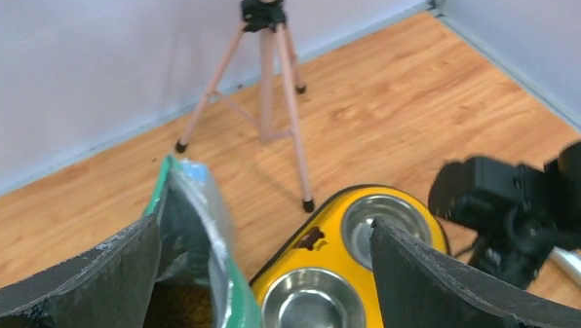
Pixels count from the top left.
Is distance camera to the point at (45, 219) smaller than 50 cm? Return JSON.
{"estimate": false}
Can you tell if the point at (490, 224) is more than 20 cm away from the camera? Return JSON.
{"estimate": true}
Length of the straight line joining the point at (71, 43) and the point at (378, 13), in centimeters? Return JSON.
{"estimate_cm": 65.1}
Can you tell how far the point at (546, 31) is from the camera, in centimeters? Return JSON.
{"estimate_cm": 87.5}
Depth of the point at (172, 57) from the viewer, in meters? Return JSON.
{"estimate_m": 0.713}
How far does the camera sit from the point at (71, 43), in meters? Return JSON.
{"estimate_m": 0.590}
